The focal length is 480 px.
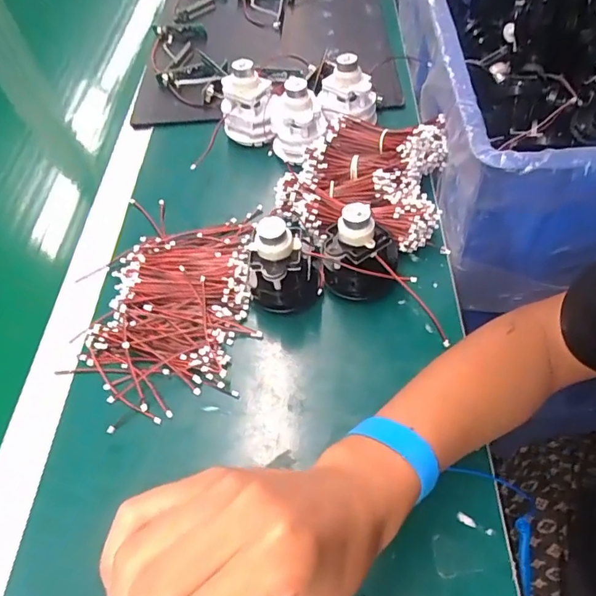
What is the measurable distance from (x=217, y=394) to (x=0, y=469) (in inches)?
7.09

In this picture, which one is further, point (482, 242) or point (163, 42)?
point (163, 42)

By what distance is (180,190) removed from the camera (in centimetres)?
57.2

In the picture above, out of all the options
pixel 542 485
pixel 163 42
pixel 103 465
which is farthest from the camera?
pixel 163 42

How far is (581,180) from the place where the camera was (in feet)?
1.214

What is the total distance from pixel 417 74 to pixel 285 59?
0.189m

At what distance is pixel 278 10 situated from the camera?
0.850m

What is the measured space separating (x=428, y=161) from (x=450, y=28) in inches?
5.17

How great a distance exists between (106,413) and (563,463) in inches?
18.28

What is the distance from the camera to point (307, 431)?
15.16 inches

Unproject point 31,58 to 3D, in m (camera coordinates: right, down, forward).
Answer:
(-0.649, -0.584, 1.291)

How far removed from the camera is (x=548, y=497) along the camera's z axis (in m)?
0.467

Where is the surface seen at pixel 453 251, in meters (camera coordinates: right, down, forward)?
(0.159, -0.047, 0.488)

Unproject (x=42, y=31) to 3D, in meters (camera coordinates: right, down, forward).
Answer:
(-0.627, -0.657, 1.307)

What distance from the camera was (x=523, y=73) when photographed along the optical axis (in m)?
0.669

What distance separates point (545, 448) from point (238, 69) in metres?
0.561

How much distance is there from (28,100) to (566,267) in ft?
4.606

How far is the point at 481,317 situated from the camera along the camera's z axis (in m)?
0.533

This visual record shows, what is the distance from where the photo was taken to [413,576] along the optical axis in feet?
1.024

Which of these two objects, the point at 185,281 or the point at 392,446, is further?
the point at 185,281

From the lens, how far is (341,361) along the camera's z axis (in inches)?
16.55

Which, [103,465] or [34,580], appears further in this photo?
[103,465]

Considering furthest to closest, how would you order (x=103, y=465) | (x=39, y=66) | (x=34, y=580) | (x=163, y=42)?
(x=39, y=66), (x=163, y=42), (x=103, y=465), (x=34, y=580)
